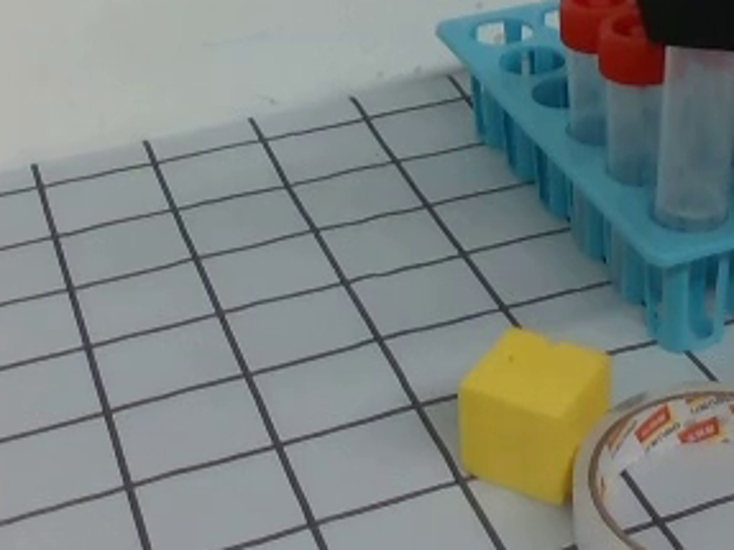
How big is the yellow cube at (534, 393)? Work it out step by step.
True size: about 4.5 cm
Edges: (501, 485), (553, 344)
Apparent size = sqrt((553 - 501)^2 + (485 - 344)^2) = 150 px
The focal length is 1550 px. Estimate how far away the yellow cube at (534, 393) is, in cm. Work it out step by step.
Depth = focal length * true size / apparent size = 1550 * 4.5 / 150 = 46.5 cm
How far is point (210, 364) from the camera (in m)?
0.535
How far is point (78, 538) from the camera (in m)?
0.462
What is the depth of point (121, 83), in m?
0.671
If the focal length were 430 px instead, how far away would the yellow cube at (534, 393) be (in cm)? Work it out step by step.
Depth = focal length * true size / apparent size = 430 * 4.5 / 150 = 12.9 cm
